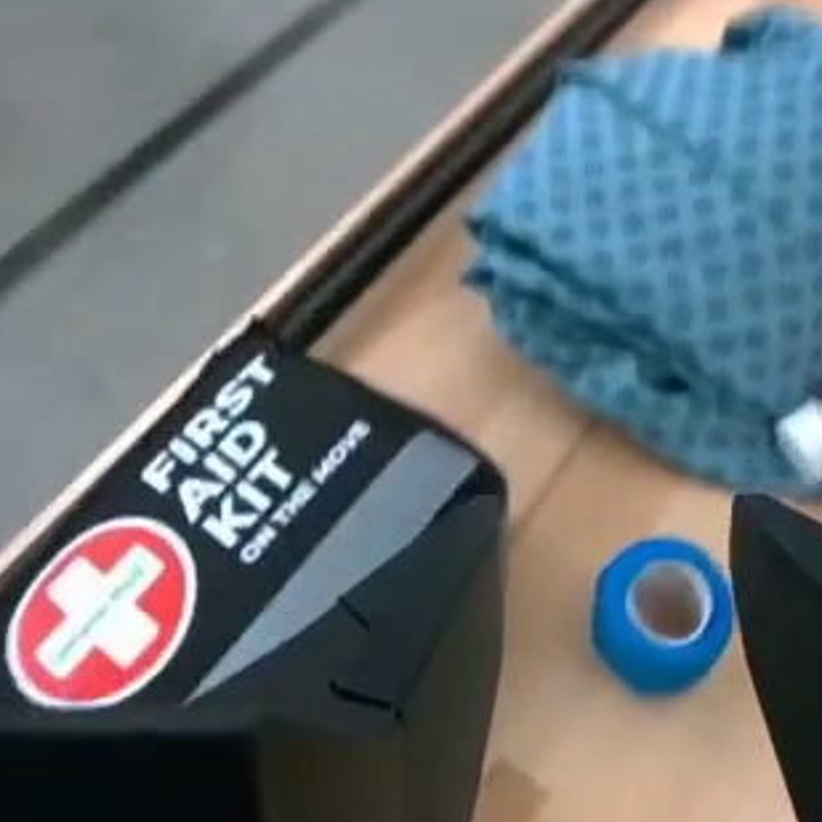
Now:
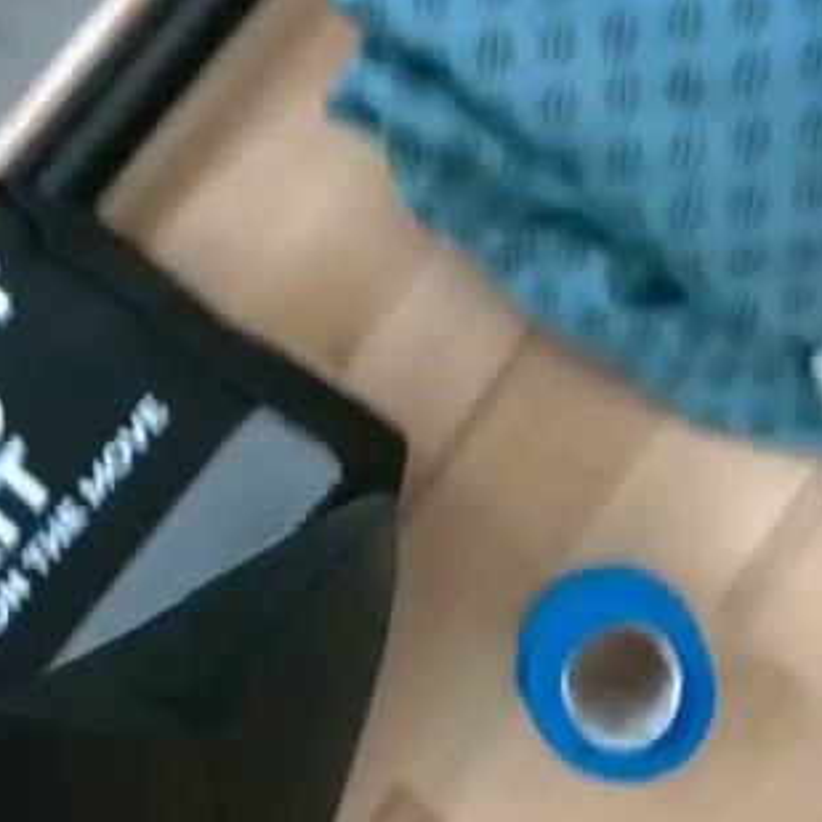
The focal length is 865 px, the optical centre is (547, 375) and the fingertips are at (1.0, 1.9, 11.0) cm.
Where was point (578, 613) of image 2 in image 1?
[638, 557]
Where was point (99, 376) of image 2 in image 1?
[328, 410]
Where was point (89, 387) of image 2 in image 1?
[321, 416]
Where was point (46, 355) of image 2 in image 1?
[294, 400]
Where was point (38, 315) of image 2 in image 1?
[289, 381]
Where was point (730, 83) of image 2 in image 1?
[698, 244]
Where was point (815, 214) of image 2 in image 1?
[758, 314]
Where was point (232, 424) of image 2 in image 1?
[408, 438]
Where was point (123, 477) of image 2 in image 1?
[340, 466]
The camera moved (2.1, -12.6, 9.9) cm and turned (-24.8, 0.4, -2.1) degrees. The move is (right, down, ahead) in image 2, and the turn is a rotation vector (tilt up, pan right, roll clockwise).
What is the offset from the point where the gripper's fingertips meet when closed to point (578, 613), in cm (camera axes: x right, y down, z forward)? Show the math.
Same point in image 1: (638, 557)
Lens distortion: small
Corrected for the turn = (638, 557) rotated by (24.8, -0.4, 2.1) degrees = (632, 180)
Parallax in y = 180 - 613 = -433 px
Pixels from centre = 180 - 375 = -195 px
Depth = (focal length * move down - pixels from centre * move ahead) / parallax = (865 * (-12.6) - (-195) * 9.9) / (-433) = (-10899 - (-1930.5)) / (-433) = -8968.5 / (-433) = 20.7 cm
Right of the camera = (x - centre x) * depth / focal length = (578 - 547) * 20.7 / 865 = 0.7 cm
Down from the camera = (y - centre y) * depth / focal length = (613 - 375) * 20.7 / 865 = 5.7 cm
From the fingertips = (right, down, depth) - fingertips = (0.7, 5.7, 20.7) - (1.0, 1.9, 11.0) = (-0.3, 3.8, 9.7) cm
Between the fingers? no
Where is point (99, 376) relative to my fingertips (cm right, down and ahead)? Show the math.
Same point in image 1: (328, 410)
Lens distortion: small
Corrected for the turn = (328, 410) rotated by (24.8, -0.4, 2.1) degrees = (309, 7)
Parallax in y = 7 - 376 = -369 px
Pixels from centre = 7 - 375 = -368 px
Depth = (focal length * move down - pixels from centre * move ahead) / parallax = (865 * (-12.6) - (-368) * 9.9) / (-369) = (-10899 - (-3643.2)) / (-369) = -7255.8 / (-369) = 19.7 cm
Right of the camera = (x - centre x) * depth / focal length = (99 - 547) * 19.7 / 865 = -10.2 cm
Down from the camera = (y - centre y) * depth / focal length = (376 - 375) * 19.7 / 865 = 0.0 cm
From the fingertips = (right, down, depth) - fingertips = (-10.2, 0.0, 19.7) - (1.0, 1.9, 11.0) = (-11.2, -1.9, 8.7) cm
Between the fingers? no
